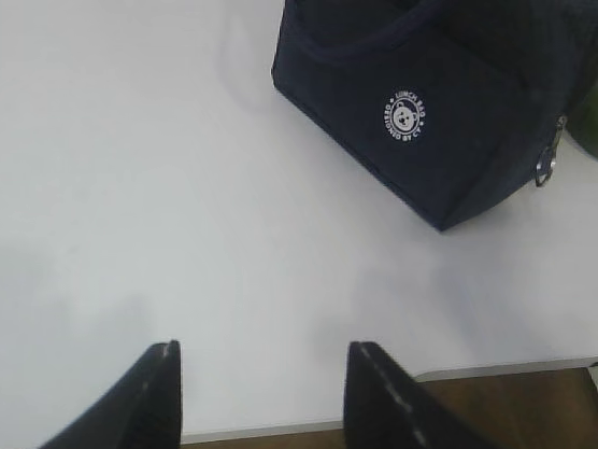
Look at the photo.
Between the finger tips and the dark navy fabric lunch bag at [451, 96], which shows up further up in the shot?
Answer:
The dark navy fabric lunch bag at [451, 96] is further up in the shot.
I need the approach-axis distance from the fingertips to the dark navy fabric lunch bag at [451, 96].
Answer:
The dark navy fabric lunch bag: 215 mm.
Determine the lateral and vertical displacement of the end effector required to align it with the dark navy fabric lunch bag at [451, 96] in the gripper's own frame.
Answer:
It's 108 mm right and 45 mm up in the gripper's frame.
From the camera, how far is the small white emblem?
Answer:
335 mm from the camera.
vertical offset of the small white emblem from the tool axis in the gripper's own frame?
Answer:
33 mm up in the tool frame.
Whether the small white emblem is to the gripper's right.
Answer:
yes
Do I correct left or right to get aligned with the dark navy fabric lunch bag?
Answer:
Right.
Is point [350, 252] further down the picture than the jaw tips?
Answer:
No.
